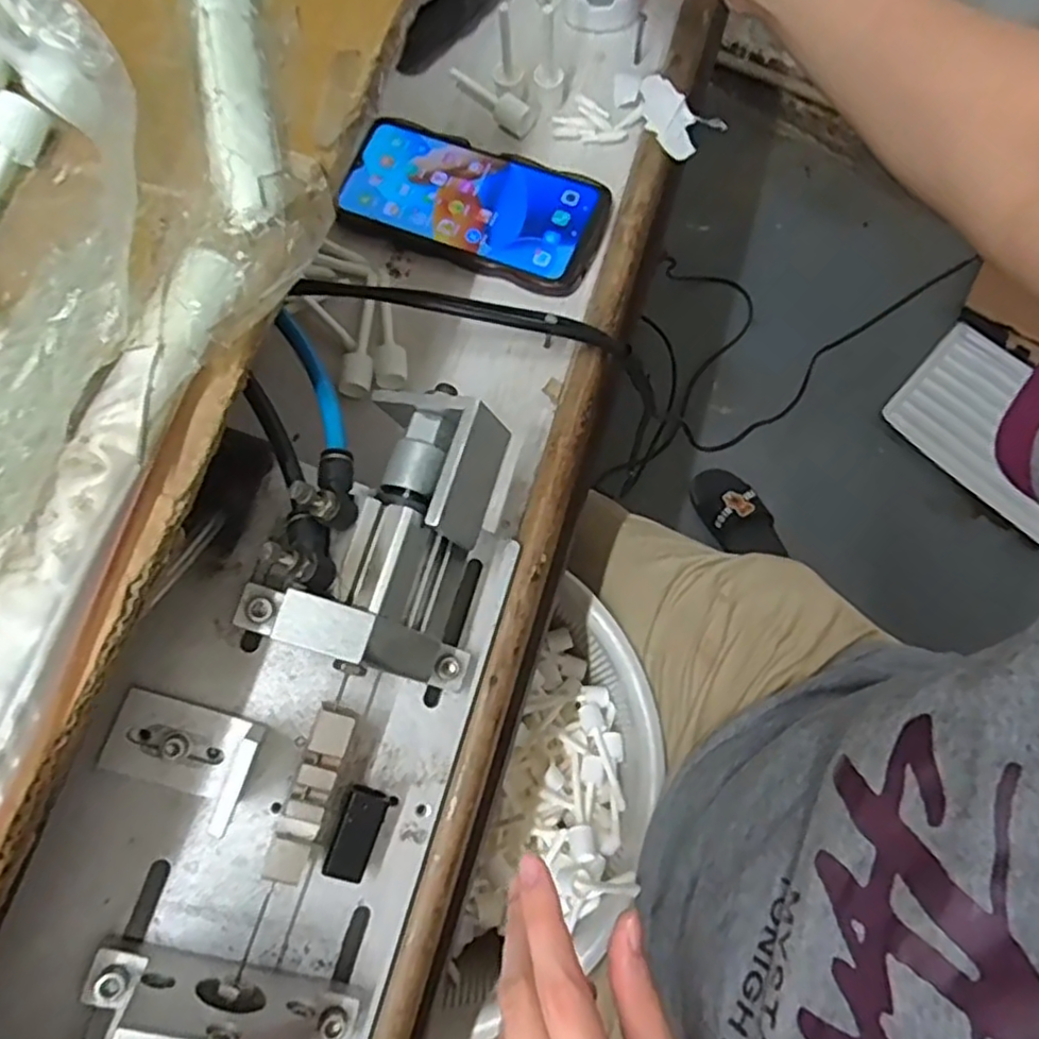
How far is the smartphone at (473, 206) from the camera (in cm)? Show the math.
Edge pixels: (351, 164), (598, 247)
True span across the view ~ 16.3 cm
Span in the image = sqrt((598 - 351)**2 + (247 - 164)**2) = 261 px
Focal length ~ 710 px
Distance from the camera = focal length * true span / span in the image = 710 * 16.3 / 261 = 44.3 cm
